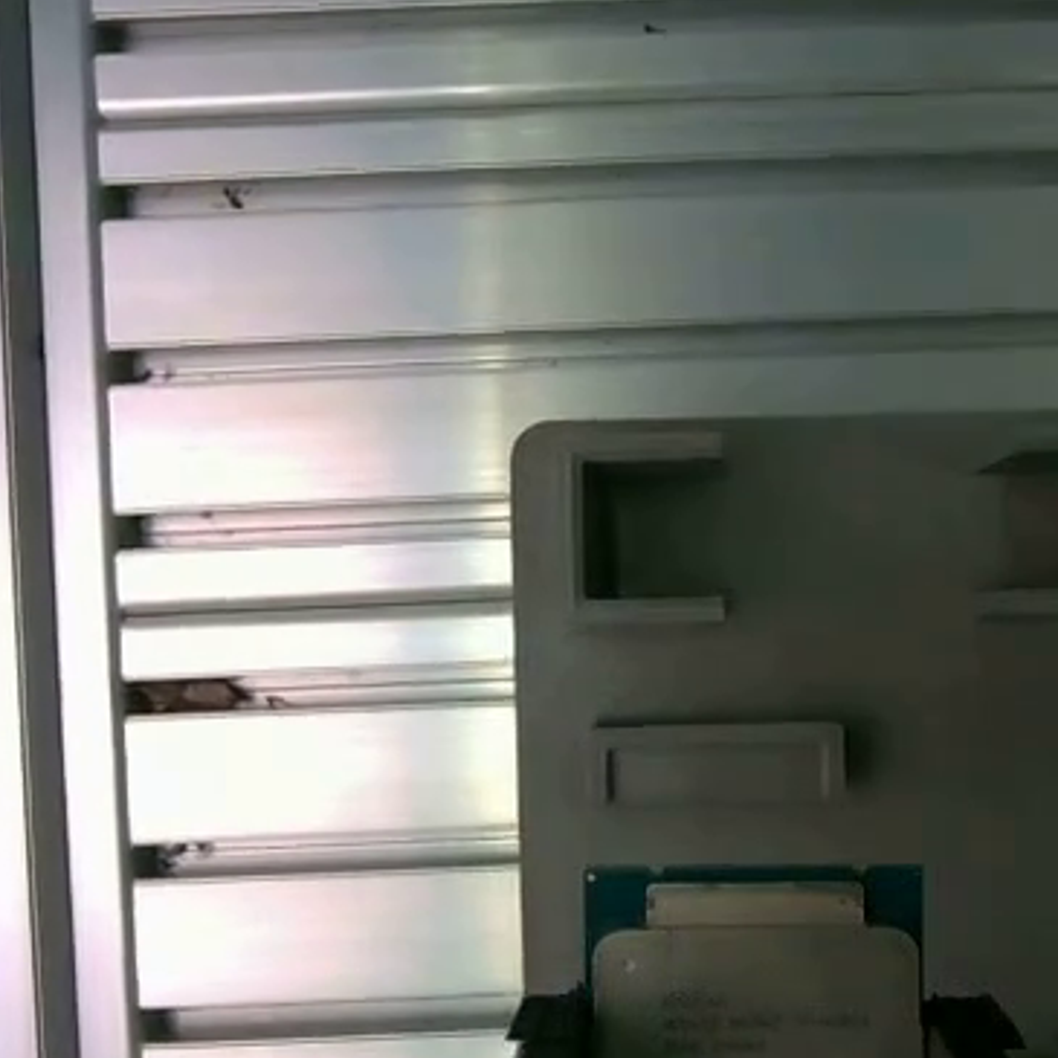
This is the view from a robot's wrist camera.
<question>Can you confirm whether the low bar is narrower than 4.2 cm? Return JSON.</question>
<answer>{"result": true}</answer>
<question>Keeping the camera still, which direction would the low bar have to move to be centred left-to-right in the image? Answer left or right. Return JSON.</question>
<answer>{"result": "left"}</answer>
